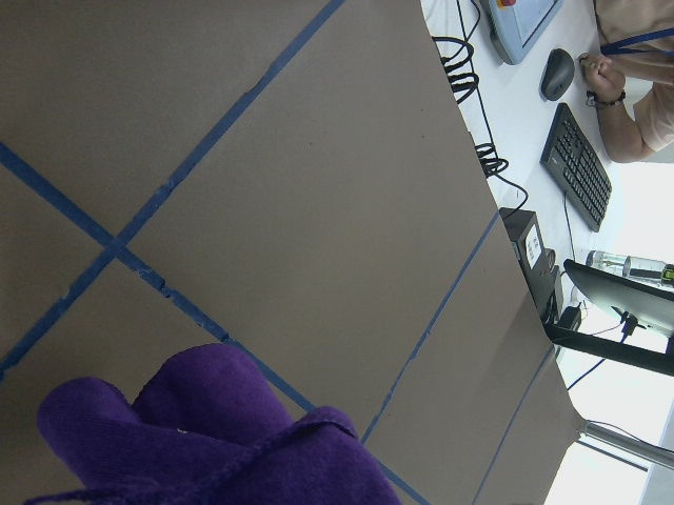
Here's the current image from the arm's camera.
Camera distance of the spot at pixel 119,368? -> 14.4 in
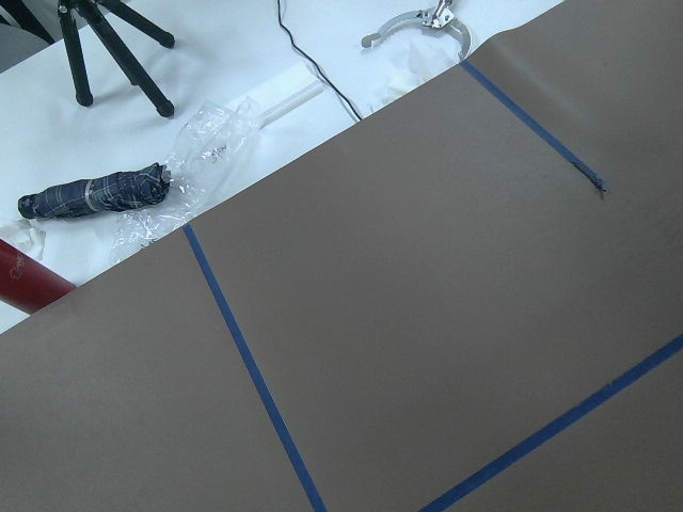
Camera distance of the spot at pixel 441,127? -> 23.1 in
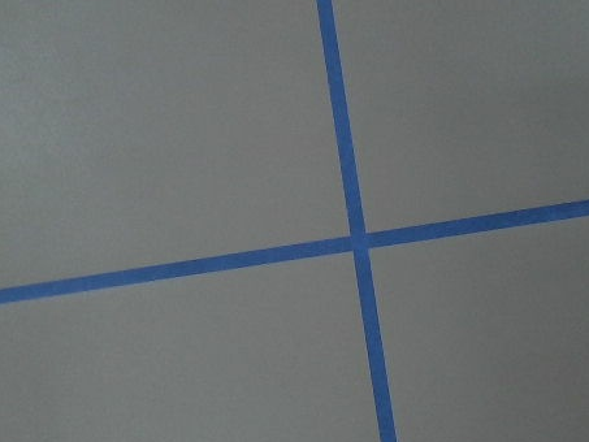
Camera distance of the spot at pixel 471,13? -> 15.8 in
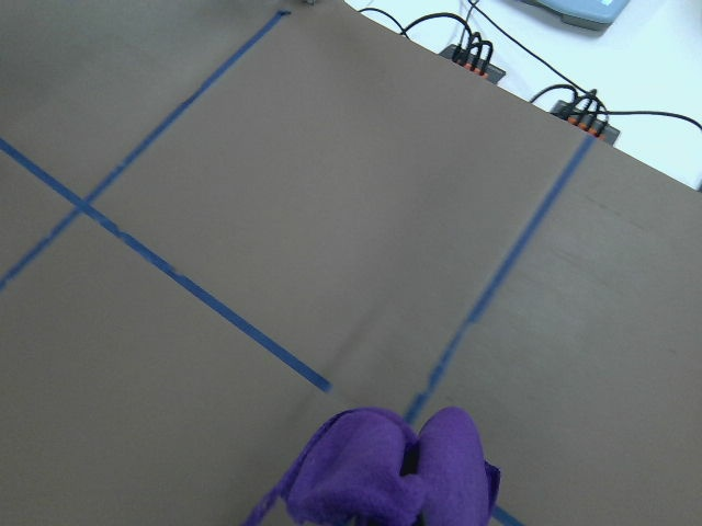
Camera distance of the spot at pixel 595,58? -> 29.1 in
